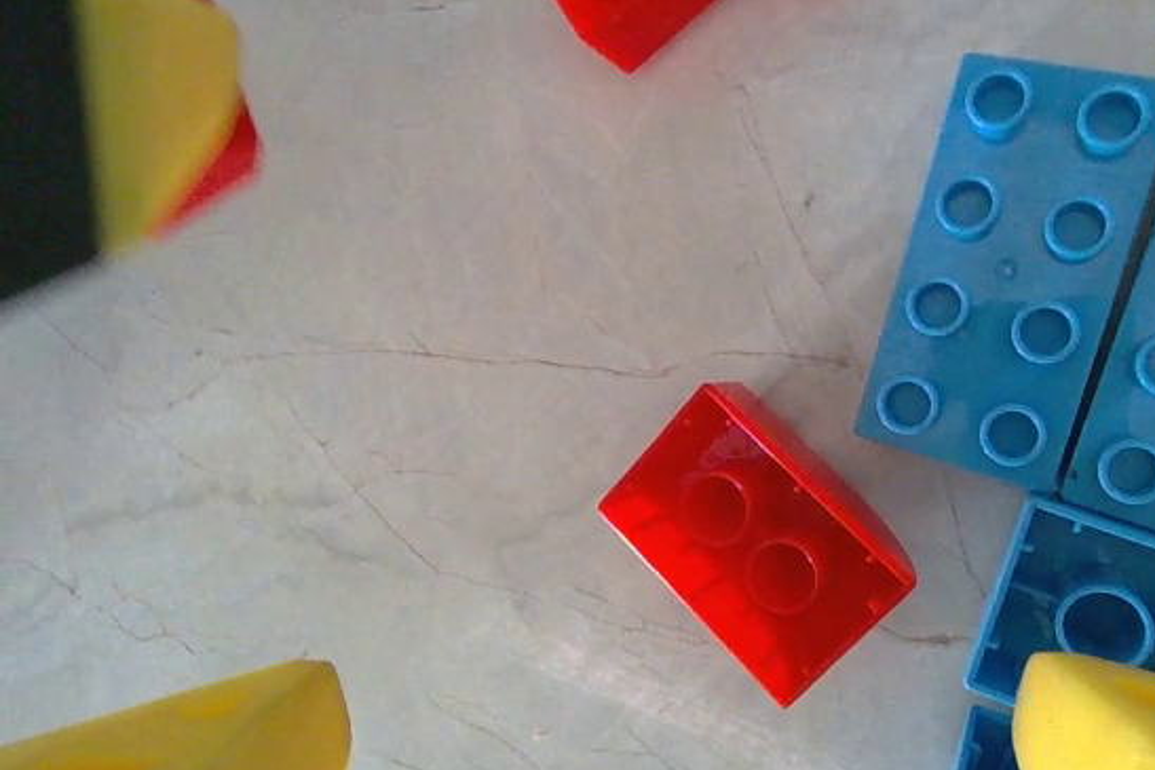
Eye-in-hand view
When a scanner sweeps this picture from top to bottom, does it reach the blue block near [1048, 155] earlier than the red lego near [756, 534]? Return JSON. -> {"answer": "yes"}
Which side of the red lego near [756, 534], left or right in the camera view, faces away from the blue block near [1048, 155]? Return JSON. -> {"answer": "left"}
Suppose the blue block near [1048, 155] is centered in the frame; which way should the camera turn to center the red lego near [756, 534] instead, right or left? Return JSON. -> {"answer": "left"}
